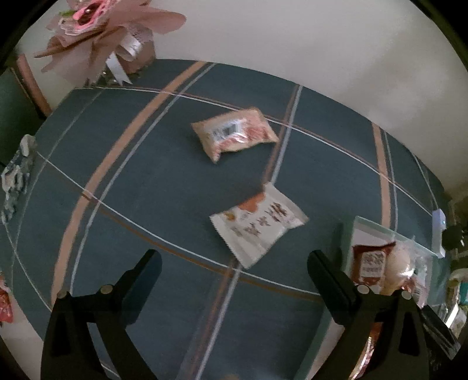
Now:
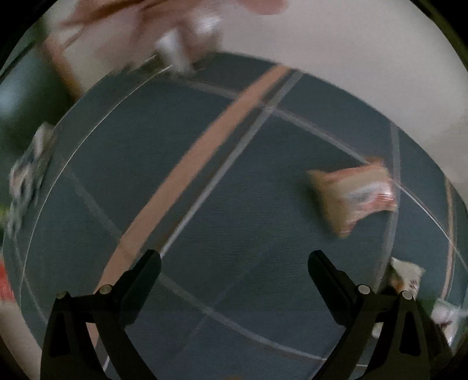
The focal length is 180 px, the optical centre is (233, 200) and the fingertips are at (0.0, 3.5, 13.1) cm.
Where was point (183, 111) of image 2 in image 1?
[124, 107]
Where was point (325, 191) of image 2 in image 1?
[198, 132]
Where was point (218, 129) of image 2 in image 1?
[143, 115]
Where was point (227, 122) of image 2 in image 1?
[149, 110]
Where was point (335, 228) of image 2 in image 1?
[210, 156]
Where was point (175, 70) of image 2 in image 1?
[120, 80]
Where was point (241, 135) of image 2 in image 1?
[156, 116]
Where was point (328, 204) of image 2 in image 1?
[201, 140]
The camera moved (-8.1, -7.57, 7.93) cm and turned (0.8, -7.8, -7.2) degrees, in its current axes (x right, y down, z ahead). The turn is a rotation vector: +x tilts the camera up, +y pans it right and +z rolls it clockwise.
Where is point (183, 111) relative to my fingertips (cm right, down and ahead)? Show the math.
Same point in image 1: (124, 107)
Lens distortion: too large to triangulate
Depth ≈ 20.8 cm
Right of the camera ≈ -6.5 cm
Down from the camera ≈ -11.6 cm
Offset = (right, down, depth) - fingertips = (-6.5, -11.6, 20.8) - (0.0, 3.5, 13.1) = (-6.5, -15.1, 7.7) cm
Between the fingers? no
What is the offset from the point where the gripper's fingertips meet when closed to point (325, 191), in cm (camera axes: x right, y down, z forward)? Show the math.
Same point in image 1: (198, 132)
Lens distortion: too large to triangulate
Depth ≈ 13.6 cm
Right of the camera ≈ 7.7 cm
Down from the camera ≈ -0.7 cm
Offset = (right, down, depth) - fingertips = (7.7, -0.7, 13.6) - (0.0, 3.5, 13.1) = (7.7, -4.2, 0.5) cm
Between the fingers? no
